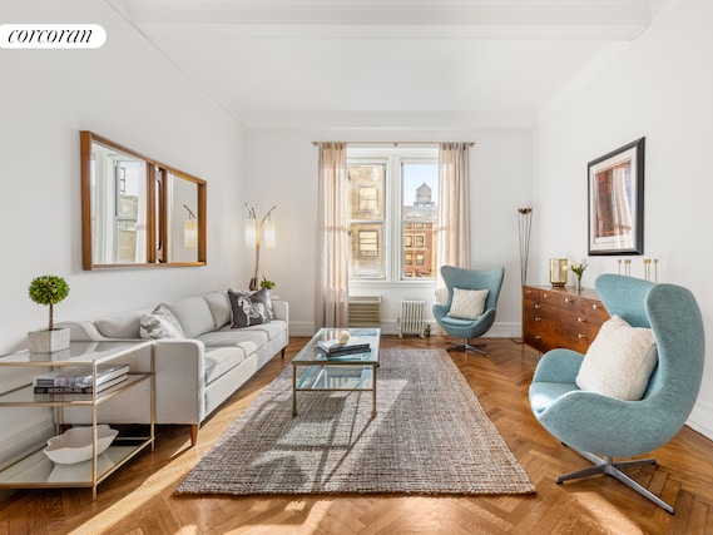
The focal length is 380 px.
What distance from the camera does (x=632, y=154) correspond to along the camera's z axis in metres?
3.19

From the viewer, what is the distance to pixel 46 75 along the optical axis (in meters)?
2.40

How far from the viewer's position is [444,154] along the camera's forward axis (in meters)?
5.45

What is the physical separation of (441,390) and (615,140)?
2858 mm

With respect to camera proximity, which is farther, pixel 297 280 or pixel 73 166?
pixel 297 280

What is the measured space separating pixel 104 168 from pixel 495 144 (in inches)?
188

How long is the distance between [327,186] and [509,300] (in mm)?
3145

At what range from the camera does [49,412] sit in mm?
2363

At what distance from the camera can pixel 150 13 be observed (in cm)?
312

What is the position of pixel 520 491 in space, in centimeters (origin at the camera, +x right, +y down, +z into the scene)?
(82, 111, 184)

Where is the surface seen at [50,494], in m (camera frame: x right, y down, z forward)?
(-1.51, 1.12, 1.93)

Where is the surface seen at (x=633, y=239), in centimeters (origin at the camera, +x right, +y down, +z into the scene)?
(241, -24, 319)

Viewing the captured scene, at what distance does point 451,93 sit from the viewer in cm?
459

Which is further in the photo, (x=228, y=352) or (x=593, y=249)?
(x=593, y=249)

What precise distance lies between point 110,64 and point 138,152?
2.15 feet

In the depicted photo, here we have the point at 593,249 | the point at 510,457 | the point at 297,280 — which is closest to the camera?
the point at 510,457

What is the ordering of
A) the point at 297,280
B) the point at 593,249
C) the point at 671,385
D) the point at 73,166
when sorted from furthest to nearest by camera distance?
1. the point at 297,280
2. the point at 593,249
3. the point at 73,166
4. the point at 671,385

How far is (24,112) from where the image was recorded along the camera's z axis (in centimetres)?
226

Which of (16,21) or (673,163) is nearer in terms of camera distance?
(16,21)

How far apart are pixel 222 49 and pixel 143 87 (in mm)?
860

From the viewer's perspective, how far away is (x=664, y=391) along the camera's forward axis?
167 cm

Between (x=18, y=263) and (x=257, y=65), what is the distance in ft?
9.57

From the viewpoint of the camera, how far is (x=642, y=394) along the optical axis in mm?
1802
